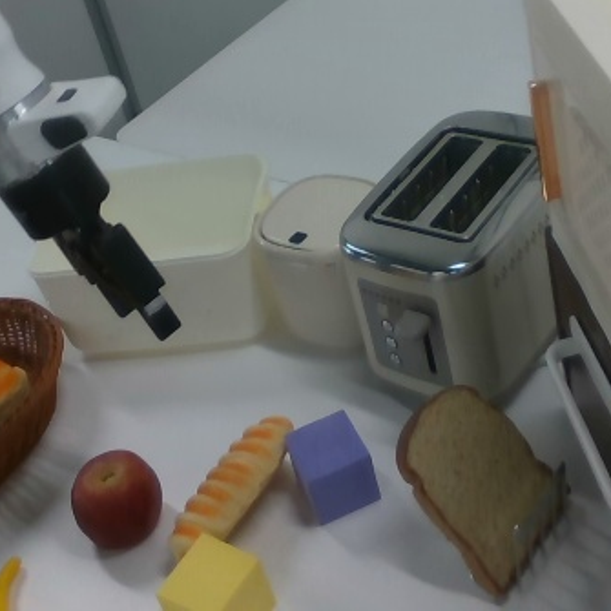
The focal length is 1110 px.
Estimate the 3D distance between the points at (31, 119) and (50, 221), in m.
0.084
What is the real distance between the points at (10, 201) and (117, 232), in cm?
8.6
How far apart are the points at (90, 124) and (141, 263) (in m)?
0.112
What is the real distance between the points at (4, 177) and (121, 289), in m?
0.122
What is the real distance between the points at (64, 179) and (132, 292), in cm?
9.9
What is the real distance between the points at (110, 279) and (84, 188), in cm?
7.3
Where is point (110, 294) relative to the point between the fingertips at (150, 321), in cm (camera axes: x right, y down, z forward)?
-3.8, -2.0, 2.7
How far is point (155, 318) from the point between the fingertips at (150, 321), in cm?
6.1
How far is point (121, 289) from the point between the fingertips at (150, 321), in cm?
7.4
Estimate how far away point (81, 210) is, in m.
0.837
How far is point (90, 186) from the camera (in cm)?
84.4
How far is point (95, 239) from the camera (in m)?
0.839
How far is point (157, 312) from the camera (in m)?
0.854
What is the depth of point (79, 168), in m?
0.839
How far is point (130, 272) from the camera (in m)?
0.824
